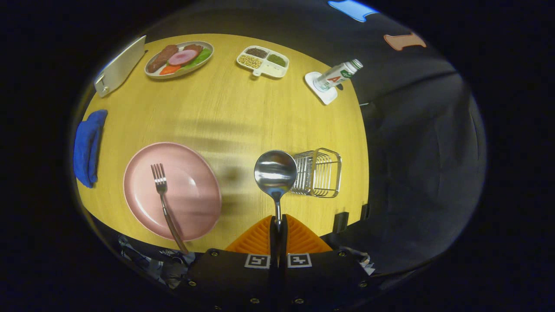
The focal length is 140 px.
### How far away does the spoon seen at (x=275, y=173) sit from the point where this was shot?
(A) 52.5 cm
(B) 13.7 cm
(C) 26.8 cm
(B) 13.7 cm

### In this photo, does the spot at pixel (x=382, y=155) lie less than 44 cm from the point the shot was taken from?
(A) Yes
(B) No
(B) No

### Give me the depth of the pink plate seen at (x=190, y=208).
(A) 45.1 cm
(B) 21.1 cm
(B) 21.1 cm

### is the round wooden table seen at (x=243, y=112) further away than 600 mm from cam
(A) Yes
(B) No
(B) No

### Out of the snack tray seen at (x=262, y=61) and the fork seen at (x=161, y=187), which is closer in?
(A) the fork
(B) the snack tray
(A) the fork

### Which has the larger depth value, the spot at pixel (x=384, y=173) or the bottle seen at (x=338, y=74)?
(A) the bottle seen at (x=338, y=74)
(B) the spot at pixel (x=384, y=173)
(B) the spot at pixel (x=384, y=173)

